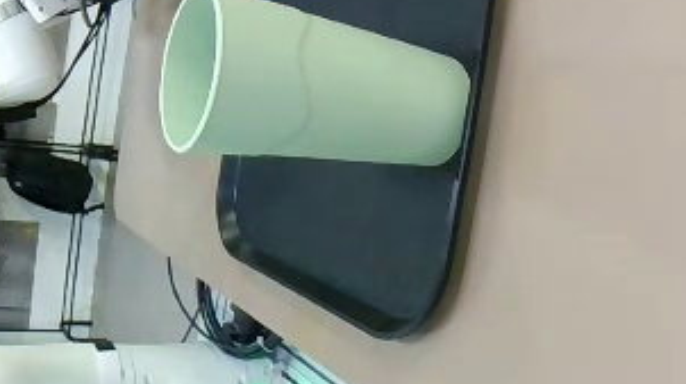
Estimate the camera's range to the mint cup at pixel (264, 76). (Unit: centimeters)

Around 38 centimeters.

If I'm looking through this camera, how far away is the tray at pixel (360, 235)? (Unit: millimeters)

Around 552 millimeters.

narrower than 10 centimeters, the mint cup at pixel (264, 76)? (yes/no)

Yes.

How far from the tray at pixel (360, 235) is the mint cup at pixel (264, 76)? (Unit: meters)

Around 0.20 meters.

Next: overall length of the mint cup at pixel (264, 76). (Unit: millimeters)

Around 171 millimeters.

